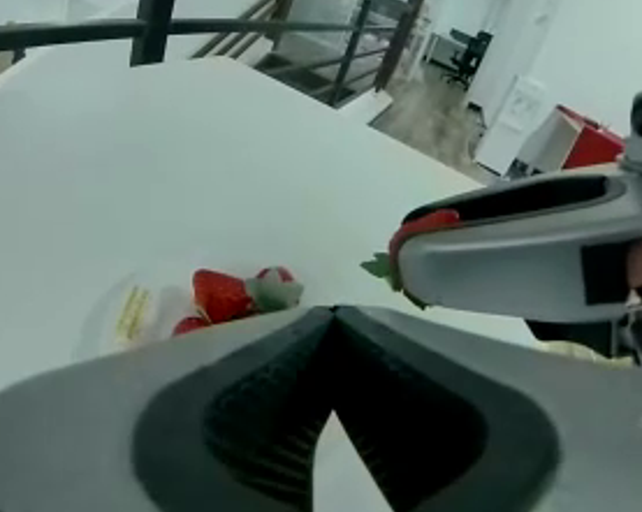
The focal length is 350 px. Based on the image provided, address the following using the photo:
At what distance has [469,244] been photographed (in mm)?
111

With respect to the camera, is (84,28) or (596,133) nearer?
(84,28)

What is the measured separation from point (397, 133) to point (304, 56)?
63.61 inches

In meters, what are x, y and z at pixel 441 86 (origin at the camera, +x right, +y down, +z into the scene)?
(1.861, -2.478, 4.663)

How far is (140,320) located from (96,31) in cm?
52.6

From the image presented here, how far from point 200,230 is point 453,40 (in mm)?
5701

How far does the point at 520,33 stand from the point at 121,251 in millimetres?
4543

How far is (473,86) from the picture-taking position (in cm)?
428.0

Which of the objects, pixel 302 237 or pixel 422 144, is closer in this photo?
pixel 302 237

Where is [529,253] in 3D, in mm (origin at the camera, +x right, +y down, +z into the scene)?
(64, 2, 100)

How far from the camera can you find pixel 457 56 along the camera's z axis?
462.5 centimetres

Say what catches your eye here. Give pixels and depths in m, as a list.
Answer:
- plate (119, 306): 0.209 m

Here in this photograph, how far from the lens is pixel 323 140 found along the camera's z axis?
1.549 ft

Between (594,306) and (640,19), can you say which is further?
(640,19)

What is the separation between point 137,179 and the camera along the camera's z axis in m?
0.289

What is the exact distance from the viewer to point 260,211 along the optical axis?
321 mm

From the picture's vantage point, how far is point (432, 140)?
2982mm

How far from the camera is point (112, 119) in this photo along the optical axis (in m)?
0.330
